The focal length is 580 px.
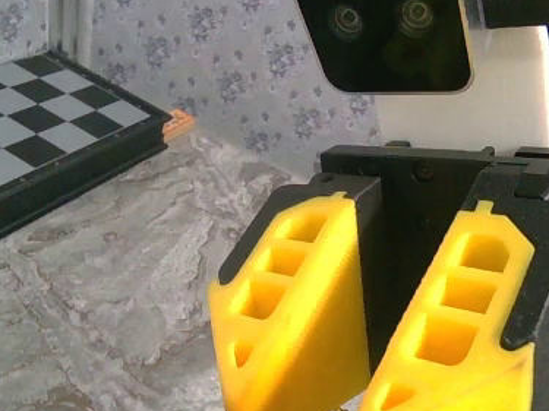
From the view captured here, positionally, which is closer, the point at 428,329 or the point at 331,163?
the point at 428,329

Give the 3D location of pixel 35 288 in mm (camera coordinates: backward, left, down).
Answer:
(-491, 196, 70)

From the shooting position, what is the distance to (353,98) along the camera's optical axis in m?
0.74

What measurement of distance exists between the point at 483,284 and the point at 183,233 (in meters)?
0.50

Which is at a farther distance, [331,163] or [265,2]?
[265,2]

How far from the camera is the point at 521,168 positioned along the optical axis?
0.441ft

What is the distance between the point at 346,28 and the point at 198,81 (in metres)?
0.70

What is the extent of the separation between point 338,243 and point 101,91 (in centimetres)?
60.2

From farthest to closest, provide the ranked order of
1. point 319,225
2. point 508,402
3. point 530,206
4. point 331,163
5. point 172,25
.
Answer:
point 172,25 → point 331,163 → point 319,225 → point 530,206 → point 508,402

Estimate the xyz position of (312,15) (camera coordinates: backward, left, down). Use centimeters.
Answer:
(-14.5, -1.0, -4.7)

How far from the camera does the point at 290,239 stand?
146 millimetres

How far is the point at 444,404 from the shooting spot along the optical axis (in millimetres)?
93

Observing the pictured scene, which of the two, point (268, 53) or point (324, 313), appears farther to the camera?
point (268, 53)

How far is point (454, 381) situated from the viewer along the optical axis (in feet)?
0.31

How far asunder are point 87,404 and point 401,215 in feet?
1.12

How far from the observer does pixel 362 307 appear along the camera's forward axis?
15.1 cm

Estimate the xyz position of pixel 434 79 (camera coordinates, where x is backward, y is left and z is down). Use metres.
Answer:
(-0.141, -0.040, -0.031)

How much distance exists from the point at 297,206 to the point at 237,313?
1.35 inches

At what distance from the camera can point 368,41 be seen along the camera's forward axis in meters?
0.14

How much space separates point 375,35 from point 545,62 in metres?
0.04

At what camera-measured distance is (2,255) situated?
20.14 inches

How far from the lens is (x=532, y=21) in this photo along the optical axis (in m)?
0.13

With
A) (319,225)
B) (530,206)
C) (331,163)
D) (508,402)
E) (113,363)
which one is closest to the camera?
(508,402)
